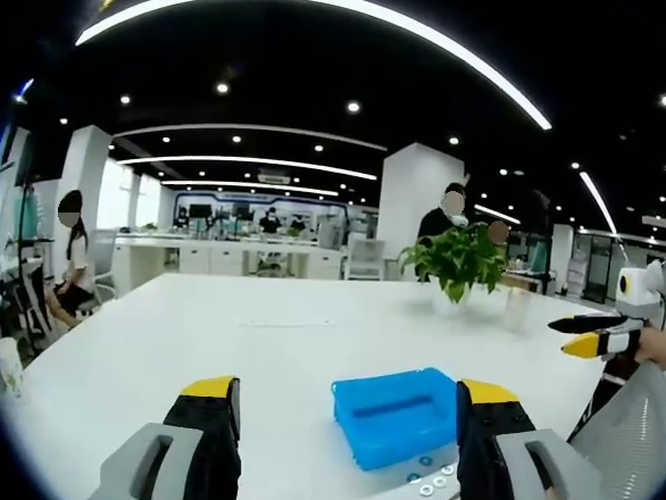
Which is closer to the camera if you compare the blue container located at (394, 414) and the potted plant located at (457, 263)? the blue container
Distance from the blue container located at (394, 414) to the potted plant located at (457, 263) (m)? 0.517 meters
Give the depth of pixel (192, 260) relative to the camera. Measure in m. 2.377 meters
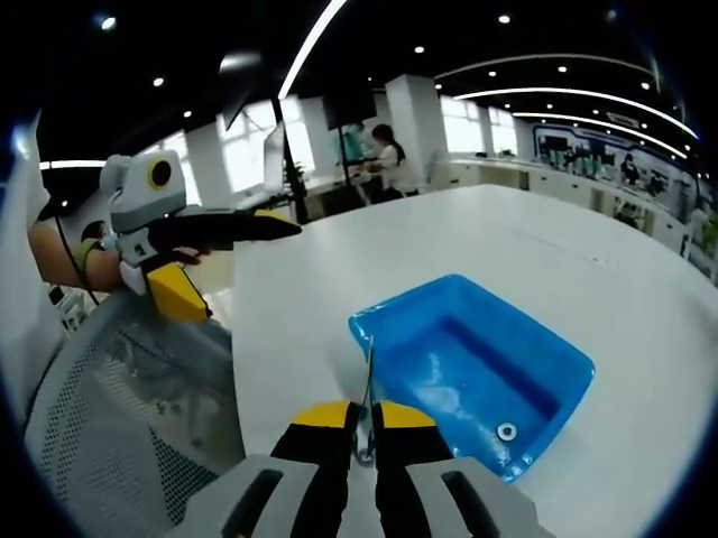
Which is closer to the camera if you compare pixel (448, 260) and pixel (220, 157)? pixel (448, 260)
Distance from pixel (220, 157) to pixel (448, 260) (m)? 4.199 meters
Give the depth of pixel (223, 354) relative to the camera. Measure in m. 0.243 meters
